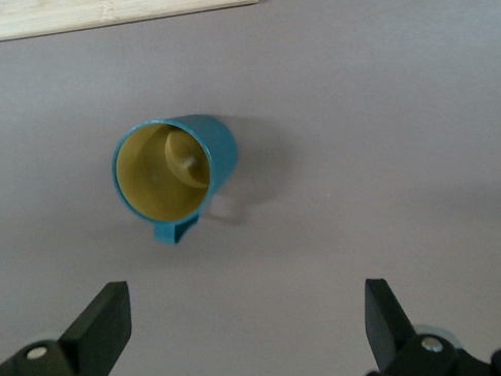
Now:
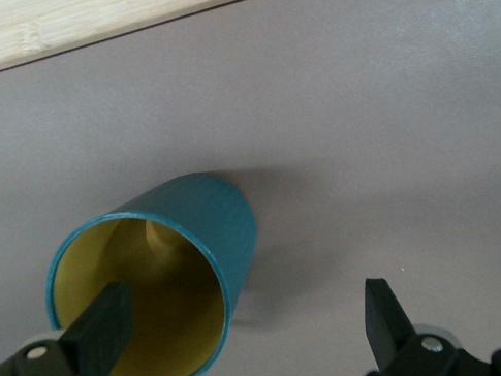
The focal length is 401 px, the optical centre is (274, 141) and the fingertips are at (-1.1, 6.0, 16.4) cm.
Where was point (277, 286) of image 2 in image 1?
[245, 196]
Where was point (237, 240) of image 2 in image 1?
[224, 156]
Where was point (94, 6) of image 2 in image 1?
out of view
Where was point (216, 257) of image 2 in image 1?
[212, 158]
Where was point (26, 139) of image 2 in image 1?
[93, 77]
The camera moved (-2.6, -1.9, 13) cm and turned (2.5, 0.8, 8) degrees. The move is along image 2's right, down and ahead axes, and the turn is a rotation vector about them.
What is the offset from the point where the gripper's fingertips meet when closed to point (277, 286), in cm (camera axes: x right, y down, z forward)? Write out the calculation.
Same point in image 1: (245, 196)
Lens distortion: small
Without the rotation = (245, 196) rotated by (-2.5, -0.8, -8) degrees = (248, 218)
Shift in y = 218 - 286 = -68 px
Pixels from centre = 218 - 141 = 77 px
Depth = (focal length × move down - pixels from centre × move ahead) / shift = (401 × (-1.9) - 77 × 13) / (-68) = (-761.9 - 1001) / (-68) = -1762.9 / (-68) = 25.9 cm
Right of the camera = (x - centre x) × depth / focal length = (277 - 274) × 25.9 / 401 = 0.2 cm
Down from the camera = (y - centre y) × depth / focal length = (286 - 141) × 25.9 / 401 = 9.4 cm
From the fingertips = (right, down, depth) - fingertips = (0.2, 9.4, 25.9) - (-1.1, 6.0, 16.4) = (1.3, 3.4, 9.5) cm
Between the fingers? no
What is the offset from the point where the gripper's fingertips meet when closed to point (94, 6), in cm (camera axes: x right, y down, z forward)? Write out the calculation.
Same point in image 1: out of view, so can't triangulate
Estimated depth ≈ 23.1 cm
Right of the camera = (x - centre x) × depth / focal length = (94 - 274) × 23.1 / 401 = -10.4 cm
Down from the camera = (y - centre y) × depth / focal length = (6 - 141) × 23.1 / 401 = -7.8 cm
From the fingertips = (right, down, depth) - fingertips = (-10.4, -7.8, 23.1) - (-1.1, 6.0, 16.4) = (-9.3, -13.8, 6.7) cm
Between the fingers? no
